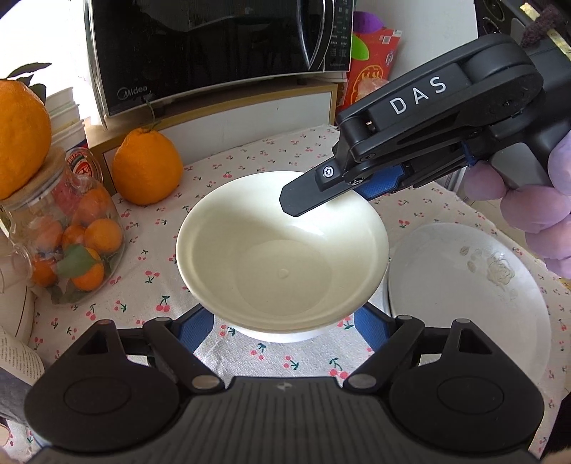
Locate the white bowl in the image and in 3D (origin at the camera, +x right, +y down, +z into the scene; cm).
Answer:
(282, 250), at (-0.1, 0.5, 17.0)

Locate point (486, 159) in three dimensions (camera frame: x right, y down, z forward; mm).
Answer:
(96, -39, 94)

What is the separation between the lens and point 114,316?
0.645 feet

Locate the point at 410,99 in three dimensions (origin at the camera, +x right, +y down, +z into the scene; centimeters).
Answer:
(3.9, -4.4, 6.7)

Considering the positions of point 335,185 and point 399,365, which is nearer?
point 399,365

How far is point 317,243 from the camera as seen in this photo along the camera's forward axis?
0.17 meters

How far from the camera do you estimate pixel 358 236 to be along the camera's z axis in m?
0.15

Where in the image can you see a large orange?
(18,139)

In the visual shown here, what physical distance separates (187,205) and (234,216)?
0.17 meters

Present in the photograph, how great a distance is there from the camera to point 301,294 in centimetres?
14.8

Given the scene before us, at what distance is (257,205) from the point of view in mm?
171

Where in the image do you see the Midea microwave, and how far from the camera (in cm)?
(214,46), 28.7 cm

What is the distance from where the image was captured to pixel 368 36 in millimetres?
505

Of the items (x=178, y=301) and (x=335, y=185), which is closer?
(x=335, y=185)

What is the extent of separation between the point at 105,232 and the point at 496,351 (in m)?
0.31

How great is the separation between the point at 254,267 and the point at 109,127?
38.1cm

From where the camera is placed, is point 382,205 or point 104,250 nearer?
point 104,250

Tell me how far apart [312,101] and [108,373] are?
57.0 cm

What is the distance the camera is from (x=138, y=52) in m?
0.23

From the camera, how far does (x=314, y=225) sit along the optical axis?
0.17 m
